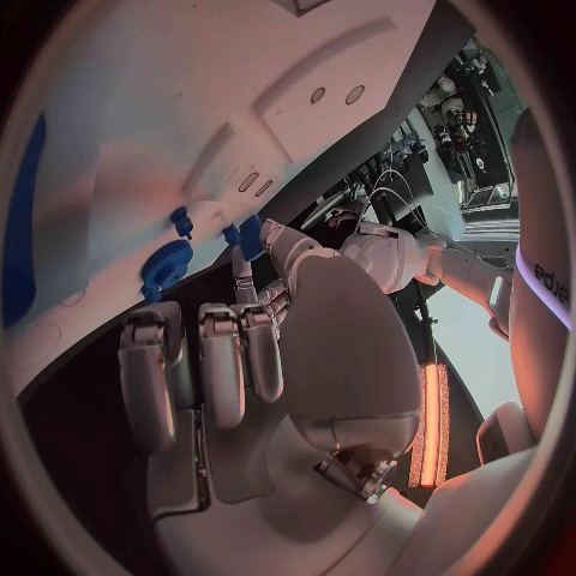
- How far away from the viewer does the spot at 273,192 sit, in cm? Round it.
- ~21 cm
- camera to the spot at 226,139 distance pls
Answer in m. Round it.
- ~0.08 m
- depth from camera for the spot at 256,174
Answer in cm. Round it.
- ~13 cm
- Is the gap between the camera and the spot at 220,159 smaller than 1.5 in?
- no
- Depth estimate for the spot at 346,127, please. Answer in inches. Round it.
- ~6 in
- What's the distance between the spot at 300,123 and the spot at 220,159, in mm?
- ~67 mm
